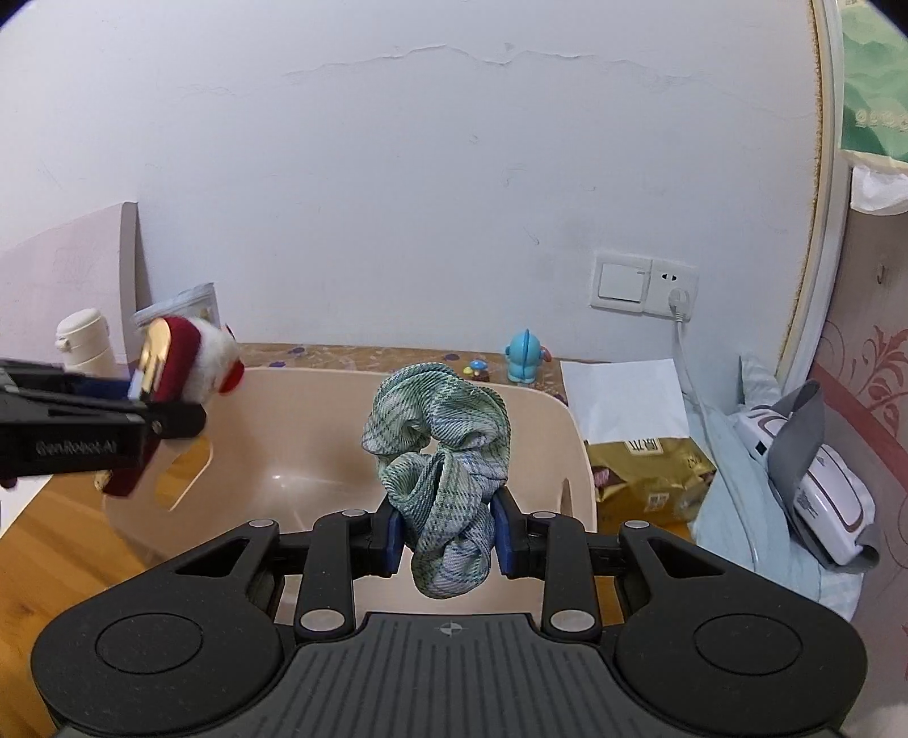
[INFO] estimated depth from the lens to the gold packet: 12.3 inches
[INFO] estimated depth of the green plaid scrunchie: 5.1 inches
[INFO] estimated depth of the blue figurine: 21.4 inches
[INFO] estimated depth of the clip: 6.9 inches
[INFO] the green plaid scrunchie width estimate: 1.6 inches
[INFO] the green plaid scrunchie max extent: 2.7 inches
